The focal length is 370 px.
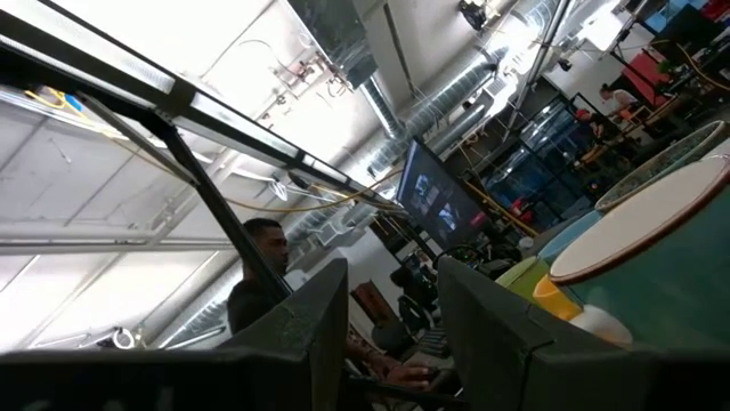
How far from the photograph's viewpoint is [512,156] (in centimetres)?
555.9

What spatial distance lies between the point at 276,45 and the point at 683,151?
121.95 inches

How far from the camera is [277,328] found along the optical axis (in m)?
0.064

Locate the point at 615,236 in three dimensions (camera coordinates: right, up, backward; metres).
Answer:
(0.120, -0.014, -0.174)

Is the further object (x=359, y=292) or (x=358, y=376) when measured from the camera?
(x=359, y=292)

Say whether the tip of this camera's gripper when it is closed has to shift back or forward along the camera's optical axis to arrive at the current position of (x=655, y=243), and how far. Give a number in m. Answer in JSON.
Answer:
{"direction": "forward", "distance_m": 0.032}

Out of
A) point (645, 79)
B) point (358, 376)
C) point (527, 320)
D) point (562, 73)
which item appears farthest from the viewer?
point (562, 73)

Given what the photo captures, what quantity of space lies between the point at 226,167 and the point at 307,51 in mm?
1282

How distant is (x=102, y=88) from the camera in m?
1.001

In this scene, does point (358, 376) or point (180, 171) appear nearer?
point (358, 376)

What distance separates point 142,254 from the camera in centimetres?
396.7

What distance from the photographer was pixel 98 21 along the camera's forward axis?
198.0 cm

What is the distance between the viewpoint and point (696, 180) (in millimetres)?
160

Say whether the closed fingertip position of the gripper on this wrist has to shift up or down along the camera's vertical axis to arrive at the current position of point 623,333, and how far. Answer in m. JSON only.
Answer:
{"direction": "down", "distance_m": 0.035}

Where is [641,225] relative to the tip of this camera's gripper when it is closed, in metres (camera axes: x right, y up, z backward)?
(0.111, 0.011, -0.051)

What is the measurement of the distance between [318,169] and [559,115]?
4.011 meters

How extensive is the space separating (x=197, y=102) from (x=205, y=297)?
425.0 cm

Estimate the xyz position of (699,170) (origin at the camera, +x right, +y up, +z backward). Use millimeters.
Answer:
(157, 17, -170)

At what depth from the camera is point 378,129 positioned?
16.675 ft

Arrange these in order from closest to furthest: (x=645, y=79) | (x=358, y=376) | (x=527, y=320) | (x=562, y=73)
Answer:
(x=527, y=320), (x=358, y=376), (x=645, y=79), (x=562, y=73)

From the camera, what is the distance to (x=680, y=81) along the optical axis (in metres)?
3.804

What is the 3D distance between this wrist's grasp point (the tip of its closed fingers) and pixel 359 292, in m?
5.358

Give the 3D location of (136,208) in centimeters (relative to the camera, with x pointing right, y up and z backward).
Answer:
(-214.9, -0.5, -350.5)

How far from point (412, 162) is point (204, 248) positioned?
382.3 cm

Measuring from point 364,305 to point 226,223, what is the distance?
4606 millimetres

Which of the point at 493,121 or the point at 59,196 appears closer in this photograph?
the point at 59,196

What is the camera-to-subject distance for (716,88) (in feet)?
11.492
